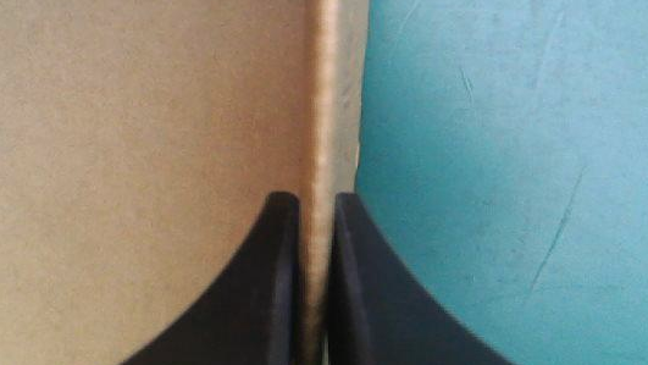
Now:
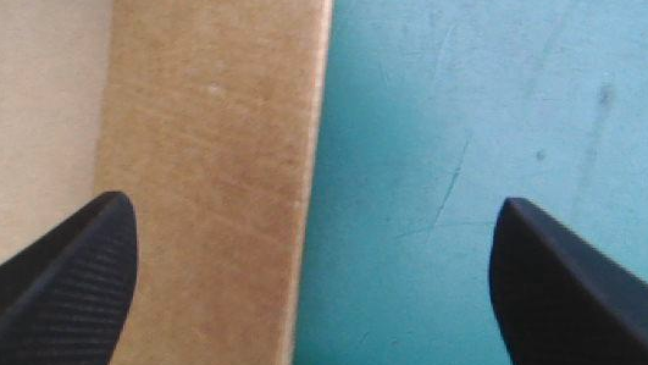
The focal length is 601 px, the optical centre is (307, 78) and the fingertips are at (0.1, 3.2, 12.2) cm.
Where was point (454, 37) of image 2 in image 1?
[564, 30]
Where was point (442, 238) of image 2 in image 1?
[543, 307]
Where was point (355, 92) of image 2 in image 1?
[427, 105]
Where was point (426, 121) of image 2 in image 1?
[524, 145]
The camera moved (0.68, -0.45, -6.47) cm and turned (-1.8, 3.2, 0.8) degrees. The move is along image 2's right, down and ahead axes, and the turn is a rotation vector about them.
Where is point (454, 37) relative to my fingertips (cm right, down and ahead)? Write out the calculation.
Same point in image 1: (564, 30)
Lens distortion: small
With the camera's turn undone = (564, 30) rotated by (1.8, -3.2, -0.8) degrees = (525, 9)
Parallax in x = 525 - 454 = 71 px
Pixels from centre = 525 - 307 = 218 px
Depth = (focal length * move right - pixels from centre * move ahead) / parallax = (601 * 0.68 - 218 * (-6.47)) / 71 = (408.68 - (-1410.46)) / 71 = 1819.14 / 71 = 25.6 cm
Right of the camera = (x - centre x) * depth / focal length = (454 - 307) * 25.6 / 601 = 6.3 cm
Down from the camera = (y - centre y) * depth / focal length = (37 - 78) * 25.6 / 601 = -1.7 cm
From the fingertips = (right, down, depth) - fingertips = (6.3, -1.7, 25.6) - (0.1, 3.2, 12.2) = (6.2, -4.9, 13.4) cm
If I closed now, would that point be between the fingertips? no
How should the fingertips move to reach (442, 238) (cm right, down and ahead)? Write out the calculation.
Same point in image 1: (543, 307)
Lens distortion: small
With the camera's turn undone = (543, 307) rotated by (1.8, -3.2, -0.8) degrees = (506, 278)
Parallax in x = 506 - 442 = 64 px
Pixels from centre = 506 - 307 = 199 px
Depth = (focal length * move right - pixels from centre * move ahead) / parallax = (601 * 0.68 - 199 * (-6.47)) / 64 = (408.68 - (-1287.53)) / 64 = 1696.21 / 64 = 26.5 cm
Right of the camera = (x - centre x) * depth / focal length = (442 - 307) * 26.5 / 601 = 6.0 cm
Down from the camera = (y - centre y) * depth / focal length = (238 - 78) * 26.5 / 601 = 7.1 cm
From the fingertips = (right, down, depth) - fingertips = (6.0, 7.1, 26.5) - (0.1, 3.2, 12.2) = (5.9, 3.9, 14.3) cm
If I closed now, would that point be between the fingertips? no
